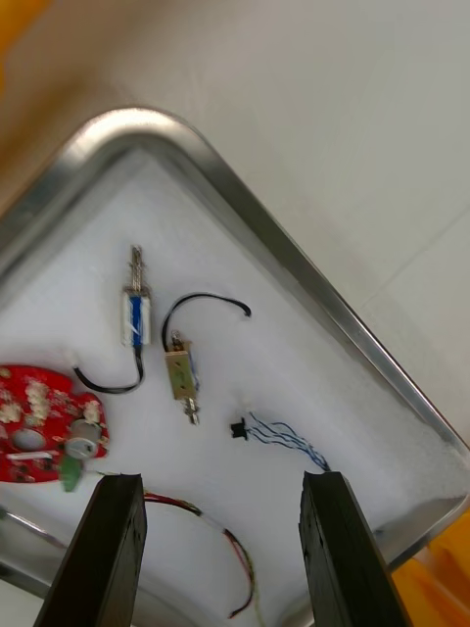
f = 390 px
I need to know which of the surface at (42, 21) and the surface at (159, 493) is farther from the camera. The surface at (159, 493)
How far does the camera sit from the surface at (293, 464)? About 271 mm
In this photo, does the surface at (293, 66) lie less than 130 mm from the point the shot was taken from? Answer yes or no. No
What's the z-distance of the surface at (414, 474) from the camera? About 295 mm
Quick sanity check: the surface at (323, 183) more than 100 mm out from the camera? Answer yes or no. Yes
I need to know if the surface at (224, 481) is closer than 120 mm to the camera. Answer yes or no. No
